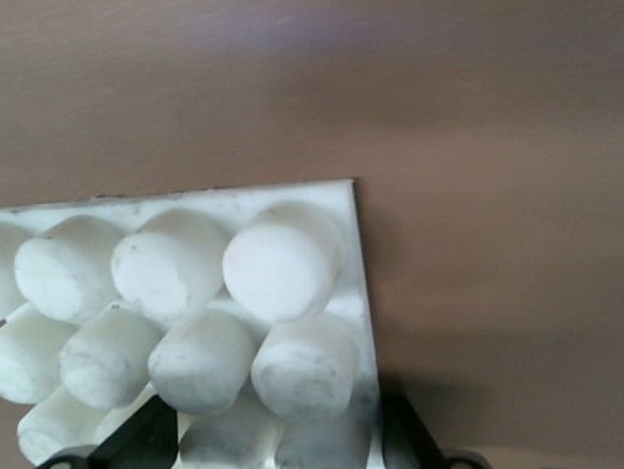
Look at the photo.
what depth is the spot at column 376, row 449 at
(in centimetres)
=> 15.1 cm.
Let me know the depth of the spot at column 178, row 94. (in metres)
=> 0.119 m.
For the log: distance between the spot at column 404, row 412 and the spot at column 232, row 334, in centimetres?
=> 5.4 cm.
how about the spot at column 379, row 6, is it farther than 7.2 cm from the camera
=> Yes.
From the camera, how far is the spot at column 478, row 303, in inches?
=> 4.8 in.
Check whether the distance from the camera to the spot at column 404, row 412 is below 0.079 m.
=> No.
